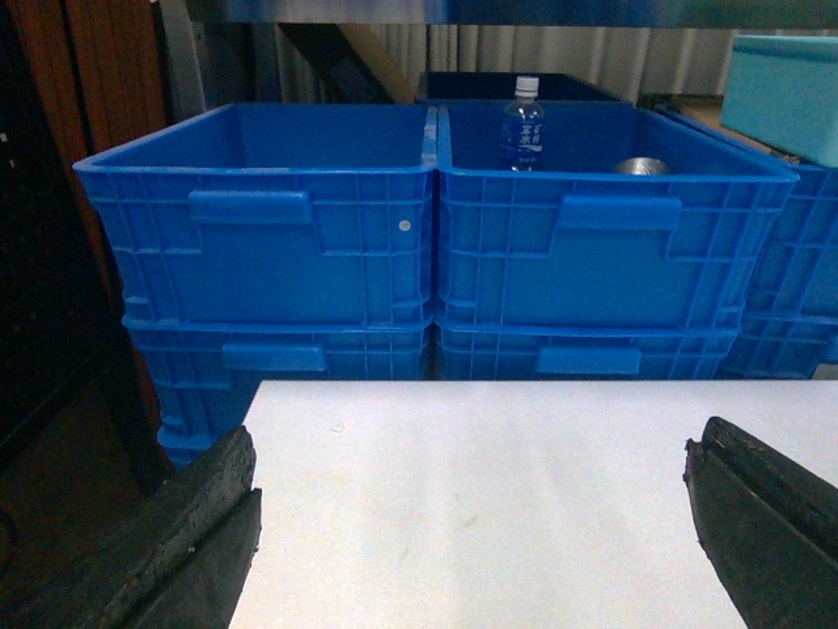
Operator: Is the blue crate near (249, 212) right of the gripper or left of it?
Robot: left
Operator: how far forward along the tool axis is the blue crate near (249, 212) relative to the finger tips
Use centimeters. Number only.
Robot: 35.9
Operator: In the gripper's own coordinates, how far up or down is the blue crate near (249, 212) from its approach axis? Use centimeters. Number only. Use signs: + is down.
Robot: 7.5
